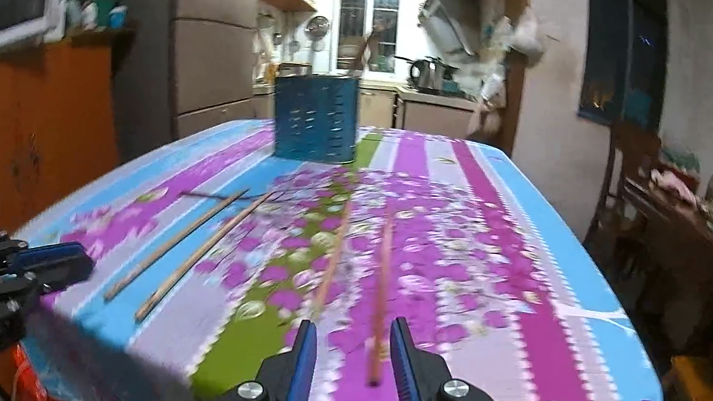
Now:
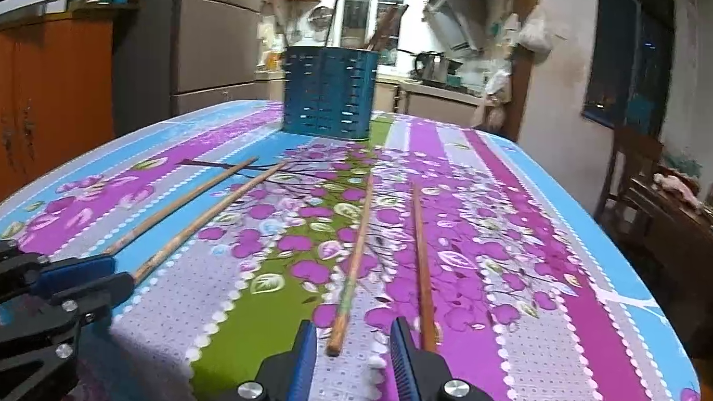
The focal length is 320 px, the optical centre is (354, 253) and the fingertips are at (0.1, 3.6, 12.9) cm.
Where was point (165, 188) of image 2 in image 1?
[167, 221]
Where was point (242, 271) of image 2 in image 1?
[231, 300]
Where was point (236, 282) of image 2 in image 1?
[225, 309]
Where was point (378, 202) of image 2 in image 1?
[353, 229]
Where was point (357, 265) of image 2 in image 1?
[324, 293]
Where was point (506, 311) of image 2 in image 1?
[456, 331]
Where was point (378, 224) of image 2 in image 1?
[349, 252]
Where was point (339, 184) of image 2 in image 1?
[320, 213]
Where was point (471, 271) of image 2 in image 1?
[429, 293]
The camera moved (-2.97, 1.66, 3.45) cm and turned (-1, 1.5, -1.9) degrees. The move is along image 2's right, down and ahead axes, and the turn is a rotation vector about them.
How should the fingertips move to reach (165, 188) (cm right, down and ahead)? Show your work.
Same point in image 1: (167, 221)
Lens distortion: too large to triangulate
Depth ≈ 27.3 cm
Right of the camera ≈ -18.8 cm
Down from the camera ≈ -6.5 cm
Offset = (right, down, depth) − fingertips = (-18.8, -6.5, 27.3) − (0.1, 3.6, 12.9) = (-18.9, -10.1, 14.4) cm
Would closing now pinch that exact spot? no
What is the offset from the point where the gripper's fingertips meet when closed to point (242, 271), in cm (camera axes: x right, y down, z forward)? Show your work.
Same point in image 1: (231, 300)
Lens distortion: too large to triangulate
Depth ≈ 18.4 cm
Right of the camera ≈ -6.7 cm
Down from the camera ≈ 1.1 cm
Offset = (right, down, depth) − fingertips = (-6.7, 1.1, 18.4) − (0.1, 3.6, 12.9) = (-6.8, -2.5, 5.5) cm
Would closing now pinch that exact spot? no
